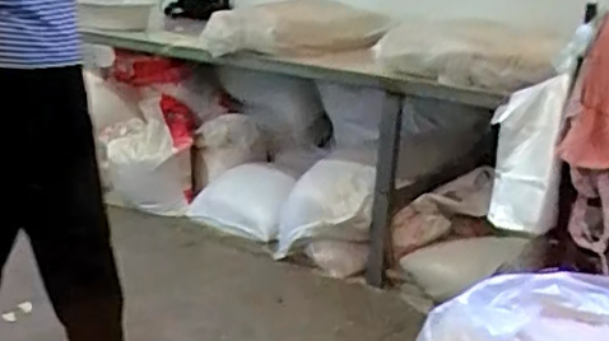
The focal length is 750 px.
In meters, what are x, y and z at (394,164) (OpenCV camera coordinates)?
(0.273, -0.017, 2.265)

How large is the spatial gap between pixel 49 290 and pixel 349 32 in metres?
1.340

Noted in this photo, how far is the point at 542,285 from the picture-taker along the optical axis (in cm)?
112.6

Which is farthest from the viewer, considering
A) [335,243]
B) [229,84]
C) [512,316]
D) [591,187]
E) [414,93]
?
[229,84]

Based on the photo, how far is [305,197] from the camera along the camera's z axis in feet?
8.175

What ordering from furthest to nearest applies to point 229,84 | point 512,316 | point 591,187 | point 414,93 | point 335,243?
point 229,84 → point 335,243 → point 414,93 → point 591,187 → point 512,316

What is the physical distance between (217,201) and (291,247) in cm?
43.0

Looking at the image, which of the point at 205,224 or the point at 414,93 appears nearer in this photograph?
the point at 414,93

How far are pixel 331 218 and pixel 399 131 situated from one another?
352 millimetres

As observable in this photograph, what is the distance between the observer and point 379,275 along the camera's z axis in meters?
2.392

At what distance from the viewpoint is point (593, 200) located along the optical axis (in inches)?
67.52

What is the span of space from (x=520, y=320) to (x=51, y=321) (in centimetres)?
158.5

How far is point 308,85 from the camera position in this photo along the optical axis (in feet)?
8.612

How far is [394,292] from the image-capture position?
2317 millimetres

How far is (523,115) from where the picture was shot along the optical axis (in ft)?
5.750

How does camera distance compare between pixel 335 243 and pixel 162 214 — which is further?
pixel 162 214

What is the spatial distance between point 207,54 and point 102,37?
1.315ft

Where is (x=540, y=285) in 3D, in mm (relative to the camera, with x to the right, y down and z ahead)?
(359, 175, 1124)

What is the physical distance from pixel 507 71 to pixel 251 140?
1217 millimetres

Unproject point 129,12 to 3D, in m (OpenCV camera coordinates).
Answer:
(-0.665, -0.603, 2.861)

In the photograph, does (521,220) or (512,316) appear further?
(521,220)

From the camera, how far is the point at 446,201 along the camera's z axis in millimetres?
2357

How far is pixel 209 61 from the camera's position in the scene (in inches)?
104.62
